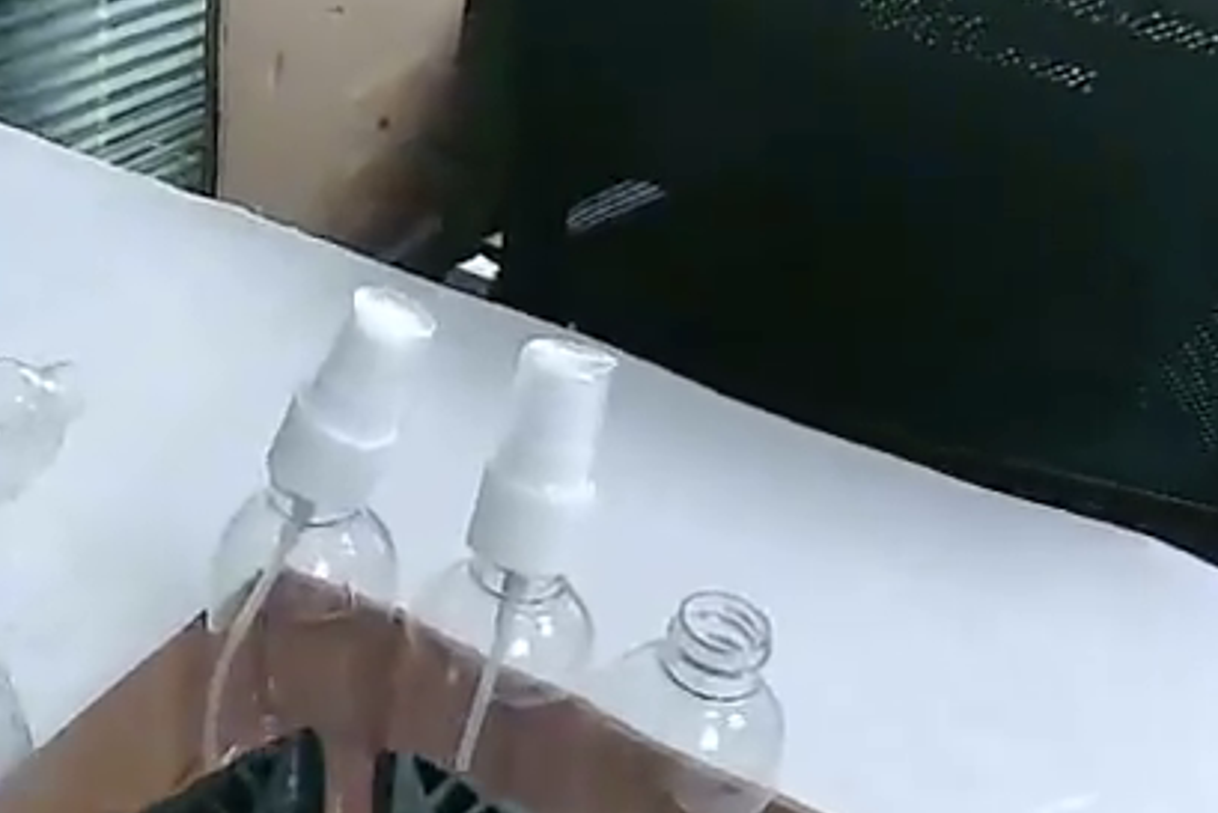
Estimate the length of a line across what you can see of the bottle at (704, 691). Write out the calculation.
Real size: about 3.5 cm
Opposite edges: (657, 640), (778, 771)
Size in pixels = sqrt((778 - 657)^2 + (771 - 640)^2) = 178 px
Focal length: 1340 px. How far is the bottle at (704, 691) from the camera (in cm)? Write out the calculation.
Distance = focal length * real size / size in pixels = 1340 * 3.5 / 178 = 26.3 cm
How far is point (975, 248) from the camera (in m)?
0.586
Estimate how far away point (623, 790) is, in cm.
28.2
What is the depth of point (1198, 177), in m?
0.511
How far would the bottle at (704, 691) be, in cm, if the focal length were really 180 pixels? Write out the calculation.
Distance = focal length * real size / size in pixels = 180 * 3.5 / 178 = 3.5 cm
